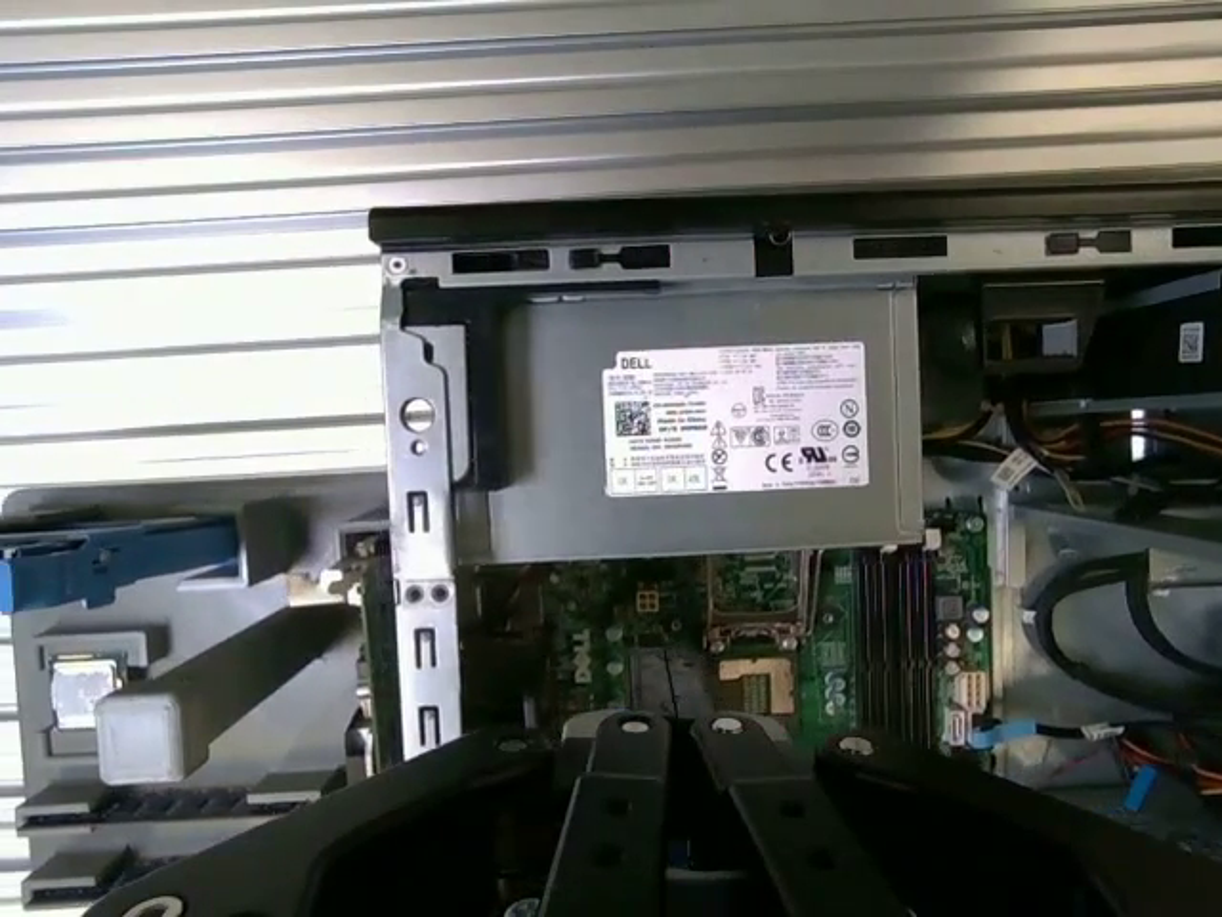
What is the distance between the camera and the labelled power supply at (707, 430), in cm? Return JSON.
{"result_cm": 22.3}
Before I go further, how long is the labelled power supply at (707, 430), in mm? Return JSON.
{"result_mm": 122}
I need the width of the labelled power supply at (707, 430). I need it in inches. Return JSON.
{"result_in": 3.1}
